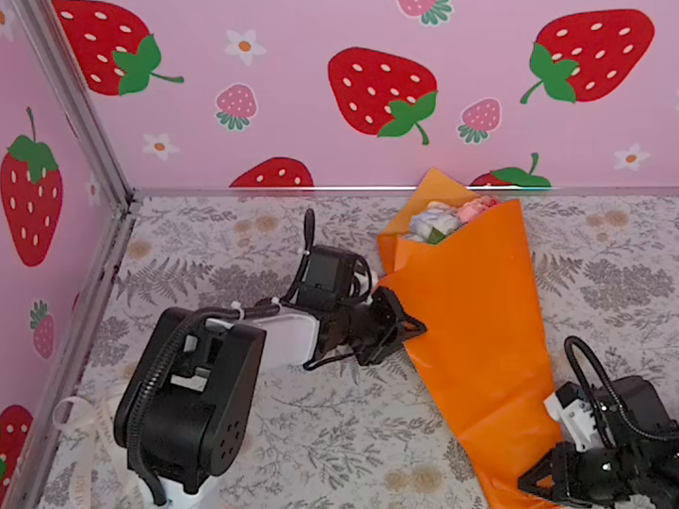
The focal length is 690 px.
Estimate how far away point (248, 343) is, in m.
0.579
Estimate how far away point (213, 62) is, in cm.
108.2
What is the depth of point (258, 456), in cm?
92.5
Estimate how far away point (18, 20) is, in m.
0.965
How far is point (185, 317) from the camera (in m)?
0.595
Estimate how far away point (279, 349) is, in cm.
70.2
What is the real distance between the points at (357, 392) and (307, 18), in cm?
55.7
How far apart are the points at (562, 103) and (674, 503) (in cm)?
68.4
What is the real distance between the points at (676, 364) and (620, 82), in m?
0.454
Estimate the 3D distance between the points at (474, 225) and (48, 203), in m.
0.658
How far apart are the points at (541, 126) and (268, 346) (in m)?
0.694
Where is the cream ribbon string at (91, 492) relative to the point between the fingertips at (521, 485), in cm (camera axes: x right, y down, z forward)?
-54.3, 0.1, -2.1
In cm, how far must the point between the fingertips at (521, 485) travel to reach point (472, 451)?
7.6
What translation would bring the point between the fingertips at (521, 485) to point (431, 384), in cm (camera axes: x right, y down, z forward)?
-11.3, -11.4, 9.3
